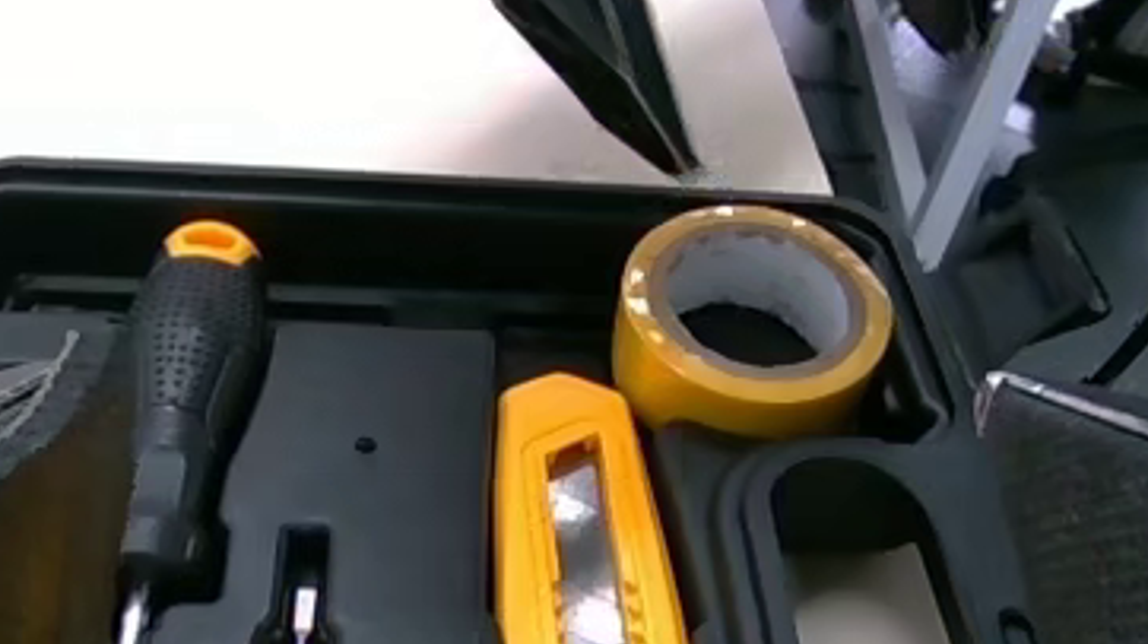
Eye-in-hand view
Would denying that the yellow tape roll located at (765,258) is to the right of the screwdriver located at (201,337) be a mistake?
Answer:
yes
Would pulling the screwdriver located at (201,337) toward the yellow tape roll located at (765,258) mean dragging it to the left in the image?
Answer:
no
